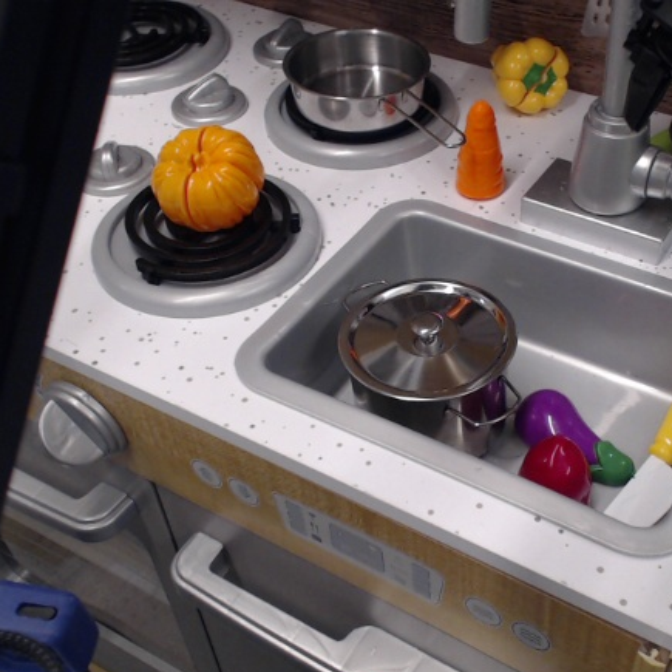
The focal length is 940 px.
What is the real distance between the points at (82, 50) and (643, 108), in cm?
37.6
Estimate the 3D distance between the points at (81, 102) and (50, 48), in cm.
1.0
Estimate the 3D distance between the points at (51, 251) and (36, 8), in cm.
4.1
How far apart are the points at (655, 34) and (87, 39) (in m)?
0.354
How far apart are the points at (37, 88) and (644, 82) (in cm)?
36.9
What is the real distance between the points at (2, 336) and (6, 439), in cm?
2.3
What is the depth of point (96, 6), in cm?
14.7
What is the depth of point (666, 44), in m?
0.450
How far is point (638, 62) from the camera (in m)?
0.456
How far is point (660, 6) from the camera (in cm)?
44.1
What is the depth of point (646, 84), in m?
0.465
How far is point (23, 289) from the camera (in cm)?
16.2
